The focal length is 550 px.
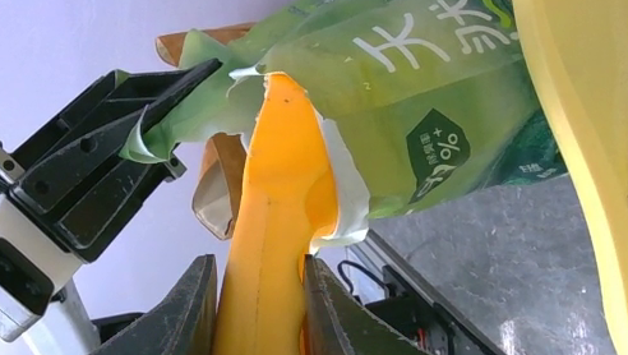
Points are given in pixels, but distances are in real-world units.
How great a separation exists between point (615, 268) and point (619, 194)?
3.3 centimetres

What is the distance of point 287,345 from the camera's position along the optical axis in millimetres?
108

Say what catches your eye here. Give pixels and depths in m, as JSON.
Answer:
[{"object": "scoop handle", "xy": [264, 316], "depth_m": 0.112}, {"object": "pouch", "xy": [416, 87], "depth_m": 0.225}]

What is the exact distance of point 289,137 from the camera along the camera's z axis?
169 millimetres

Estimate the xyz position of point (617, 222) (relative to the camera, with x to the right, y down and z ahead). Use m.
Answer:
(0.117, 0.018, 0.223)

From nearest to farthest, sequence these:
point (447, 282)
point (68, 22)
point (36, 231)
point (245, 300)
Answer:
point (245, 300)
point (36, 231)
point (447, 282)
point (68, 22)

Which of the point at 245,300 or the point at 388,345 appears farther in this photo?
the point at 245,300

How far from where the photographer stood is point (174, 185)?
3.070 feet

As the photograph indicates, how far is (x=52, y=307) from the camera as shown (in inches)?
18.09

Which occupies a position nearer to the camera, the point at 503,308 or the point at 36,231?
the point at 36,231

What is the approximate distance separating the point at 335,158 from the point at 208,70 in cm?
13.6

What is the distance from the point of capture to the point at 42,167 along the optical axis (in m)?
0.28

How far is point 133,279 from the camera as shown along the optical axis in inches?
37.74

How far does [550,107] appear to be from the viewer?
21.2cm

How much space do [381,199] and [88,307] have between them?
875mm

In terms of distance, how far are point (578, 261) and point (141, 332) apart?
1.319ft

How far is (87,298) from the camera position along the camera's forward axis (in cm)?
93.9

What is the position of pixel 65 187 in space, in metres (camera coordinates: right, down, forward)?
(-0.134, 0.005, 0.285)
